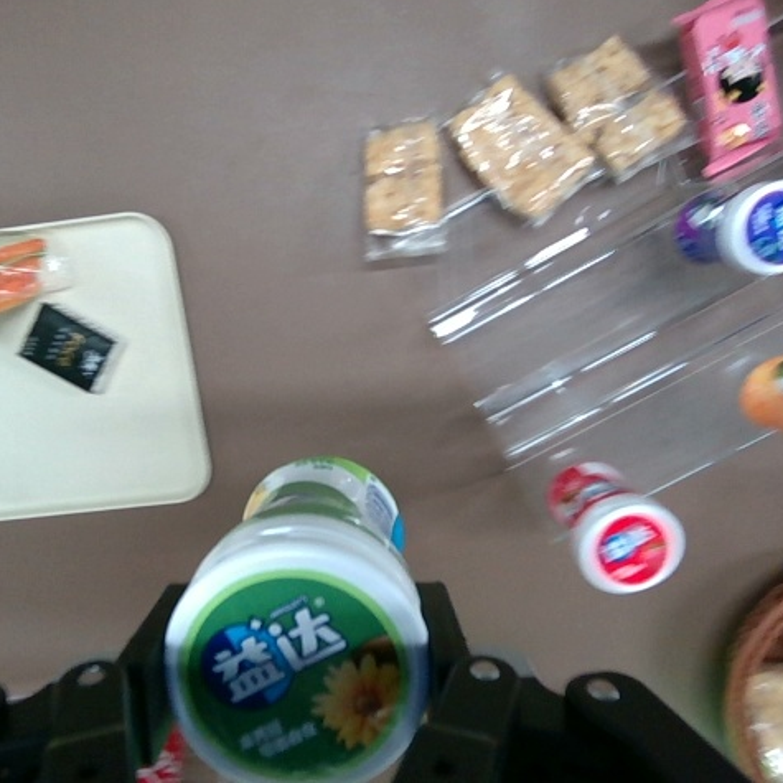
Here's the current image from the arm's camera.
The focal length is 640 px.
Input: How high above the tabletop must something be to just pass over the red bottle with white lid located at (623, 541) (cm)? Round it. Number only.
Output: 23
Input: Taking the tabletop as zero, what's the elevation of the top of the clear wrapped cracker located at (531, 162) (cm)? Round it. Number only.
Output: 5
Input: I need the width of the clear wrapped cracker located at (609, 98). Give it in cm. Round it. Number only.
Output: 7
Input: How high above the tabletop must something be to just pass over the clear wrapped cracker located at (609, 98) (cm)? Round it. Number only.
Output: 6
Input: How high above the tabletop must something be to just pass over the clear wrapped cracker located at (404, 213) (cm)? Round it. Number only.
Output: 5
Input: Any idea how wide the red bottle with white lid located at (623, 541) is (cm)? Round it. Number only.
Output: 5
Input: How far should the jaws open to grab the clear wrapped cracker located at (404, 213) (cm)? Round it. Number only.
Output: 6
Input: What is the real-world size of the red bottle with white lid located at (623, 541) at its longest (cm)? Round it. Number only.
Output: 9
